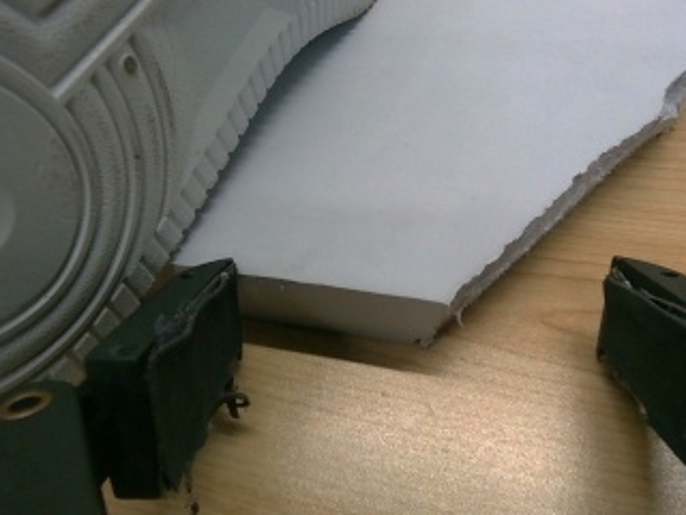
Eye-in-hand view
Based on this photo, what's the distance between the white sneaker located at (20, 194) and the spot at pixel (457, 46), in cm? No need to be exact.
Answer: 13
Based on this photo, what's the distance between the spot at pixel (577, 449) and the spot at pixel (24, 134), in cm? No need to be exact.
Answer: 11
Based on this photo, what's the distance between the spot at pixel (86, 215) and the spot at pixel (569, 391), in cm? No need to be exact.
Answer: 10
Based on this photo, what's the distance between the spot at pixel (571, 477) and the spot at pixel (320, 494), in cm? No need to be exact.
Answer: 5
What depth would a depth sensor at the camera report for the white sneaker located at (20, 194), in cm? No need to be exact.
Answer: 7
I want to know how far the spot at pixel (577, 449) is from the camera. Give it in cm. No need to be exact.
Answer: 9
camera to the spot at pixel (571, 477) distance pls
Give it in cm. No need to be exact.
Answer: 9
